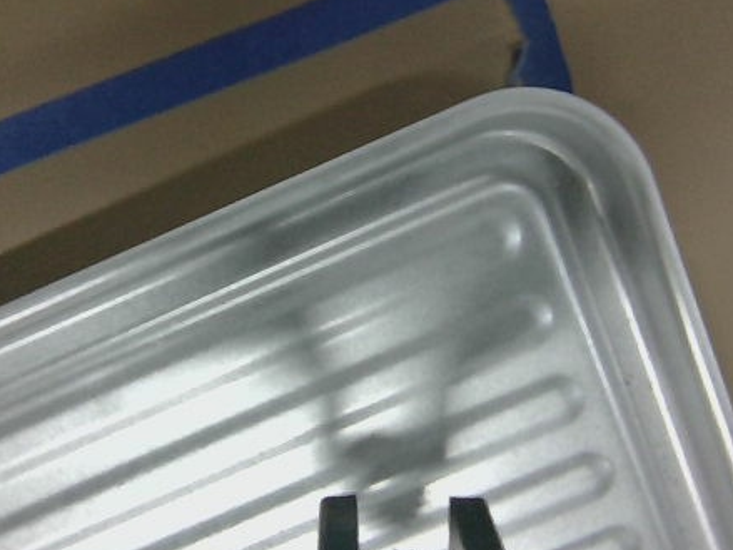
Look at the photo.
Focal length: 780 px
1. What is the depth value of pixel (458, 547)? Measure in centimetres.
14.3
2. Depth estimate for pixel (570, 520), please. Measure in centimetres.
18.5
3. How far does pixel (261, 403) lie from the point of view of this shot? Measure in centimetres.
17.4
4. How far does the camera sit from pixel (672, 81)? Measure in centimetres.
17.0
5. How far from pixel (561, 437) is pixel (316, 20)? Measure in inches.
4.3
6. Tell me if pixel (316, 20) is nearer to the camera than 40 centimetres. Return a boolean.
true
